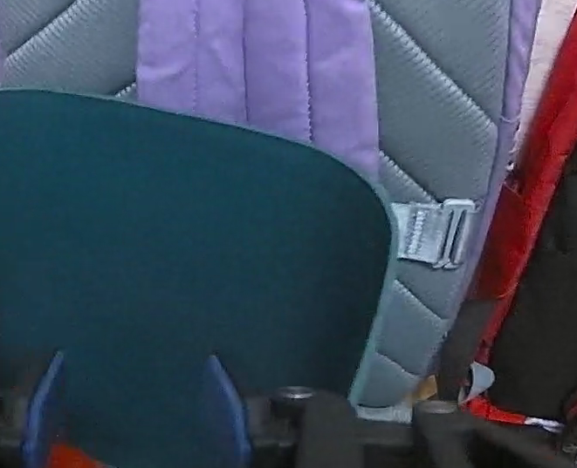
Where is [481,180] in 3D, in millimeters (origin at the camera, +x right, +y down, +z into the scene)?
(108, -28, 348)

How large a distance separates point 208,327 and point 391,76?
0.159 meters

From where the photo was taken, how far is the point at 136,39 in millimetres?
316

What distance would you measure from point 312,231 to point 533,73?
0.922ft

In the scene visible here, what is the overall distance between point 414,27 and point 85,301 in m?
0.228

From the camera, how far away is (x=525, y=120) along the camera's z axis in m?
0.477

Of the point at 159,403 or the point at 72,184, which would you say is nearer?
the point at 72,184

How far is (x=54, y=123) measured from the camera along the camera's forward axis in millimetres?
295

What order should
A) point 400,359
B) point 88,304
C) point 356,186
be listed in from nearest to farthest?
point 356,186 → point 88,304 → point 400,359

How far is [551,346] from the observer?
451mm

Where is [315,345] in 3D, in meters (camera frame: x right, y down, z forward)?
(0.014, 0.052, 0.303)

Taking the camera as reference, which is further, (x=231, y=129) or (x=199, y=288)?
(x=199, y=288)

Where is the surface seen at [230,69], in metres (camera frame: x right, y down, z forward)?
(-0.027, -0.079, 0.305)

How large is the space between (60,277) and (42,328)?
0.041 m

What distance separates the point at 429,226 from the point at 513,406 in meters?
0.203

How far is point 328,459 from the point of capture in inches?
3.14

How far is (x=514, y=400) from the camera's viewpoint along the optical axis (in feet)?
1.553

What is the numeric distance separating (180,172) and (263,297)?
2.85 inches

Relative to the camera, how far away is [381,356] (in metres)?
0.438

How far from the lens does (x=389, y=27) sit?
0.293 metres

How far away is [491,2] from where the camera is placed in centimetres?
28.8

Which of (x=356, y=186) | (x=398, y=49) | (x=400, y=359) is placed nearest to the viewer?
(x=356, y=186)

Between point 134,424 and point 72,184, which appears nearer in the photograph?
point 72,184
